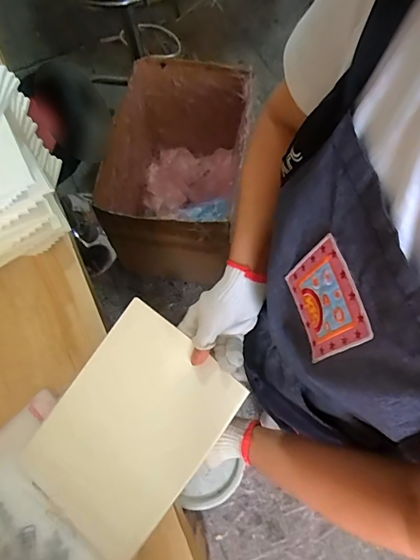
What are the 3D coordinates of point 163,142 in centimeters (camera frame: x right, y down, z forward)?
(-18.2, -53.6, 149.1)

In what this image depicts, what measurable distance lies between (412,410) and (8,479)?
477 mm

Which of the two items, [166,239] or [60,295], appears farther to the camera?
[166,239]

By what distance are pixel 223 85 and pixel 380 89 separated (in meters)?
1.151

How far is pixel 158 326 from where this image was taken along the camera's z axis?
0.483 metres

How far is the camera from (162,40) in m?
1.857

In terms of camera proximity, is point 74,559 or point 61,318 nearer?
point 74,559

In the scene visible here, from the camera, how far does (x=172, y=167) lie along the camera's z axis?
151.6 centimetres

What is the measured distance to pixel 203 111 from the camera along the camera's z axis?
1.372 m

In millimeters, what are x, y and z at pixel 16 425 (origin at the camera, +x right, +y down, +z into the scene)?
(-252, 190, 498)

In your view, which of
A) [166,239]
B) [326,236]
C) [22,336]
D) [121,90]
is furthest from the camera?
[121,90]

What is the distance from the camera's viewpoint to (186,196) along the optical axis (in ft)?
5.026

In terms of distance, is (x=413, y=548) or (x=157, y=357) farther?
(x=157, y=357)

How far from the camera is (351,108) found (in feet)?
0.813

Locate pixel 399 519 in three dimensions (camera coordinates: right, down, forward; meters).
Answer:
(0.161, 0.204, 0.325)

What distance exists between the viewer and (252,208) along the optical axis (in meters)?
0.445

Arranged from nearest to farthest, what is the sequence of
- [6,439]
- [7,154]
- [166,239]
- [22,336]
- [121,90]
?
[7,154] → [6,439] → [22,336] → [166,239] → [121,90]

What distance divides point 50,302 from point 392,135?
1.681ft

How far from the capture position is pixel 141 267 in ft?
4.664

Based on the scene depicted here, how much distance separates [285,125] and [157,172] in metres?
1.182

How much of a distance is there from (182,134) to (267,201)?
1150 mm

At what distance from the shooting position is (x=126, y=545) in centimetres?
44.0

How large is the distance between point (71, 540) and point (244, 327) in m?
0.325
